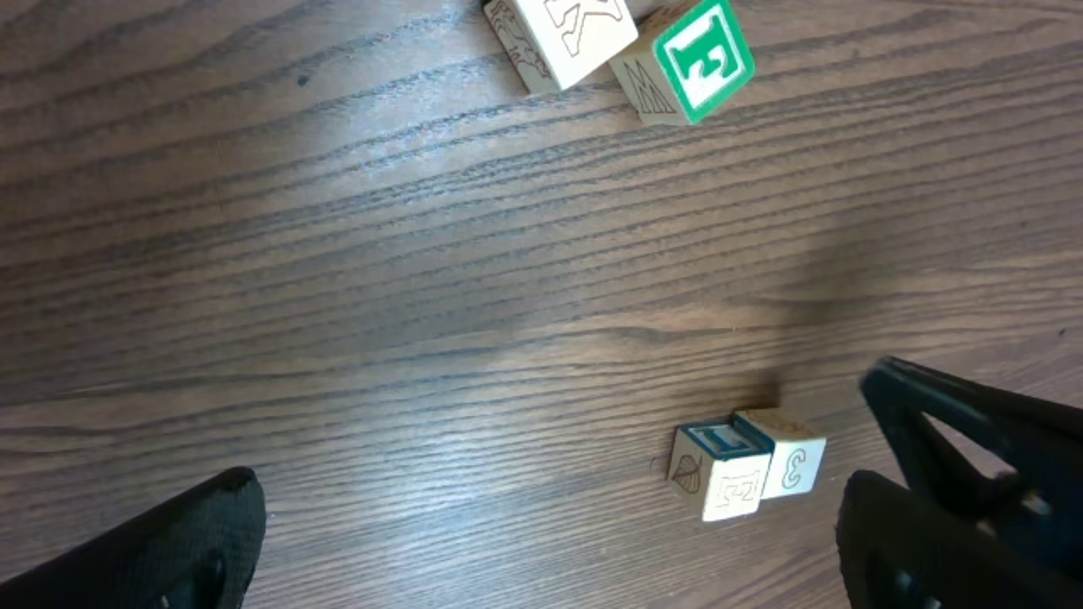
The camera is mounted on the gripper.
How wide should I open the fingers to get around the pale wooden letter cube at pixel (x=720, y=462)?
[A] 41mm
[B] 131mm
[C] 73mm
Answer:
[A] 41mm
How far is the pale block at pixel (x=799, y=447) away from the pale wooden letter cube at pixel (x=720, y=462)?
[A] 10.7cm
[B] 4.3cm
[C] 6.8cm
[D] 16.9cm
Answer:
[B] 4.3cm
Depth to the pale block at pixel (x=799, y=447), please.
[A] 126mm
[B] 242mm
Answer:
[B] 242mm
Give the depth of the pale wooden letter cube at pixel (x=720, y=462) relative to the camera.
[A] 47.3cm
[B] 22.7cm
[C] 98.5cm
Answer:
[B] 22.7cm
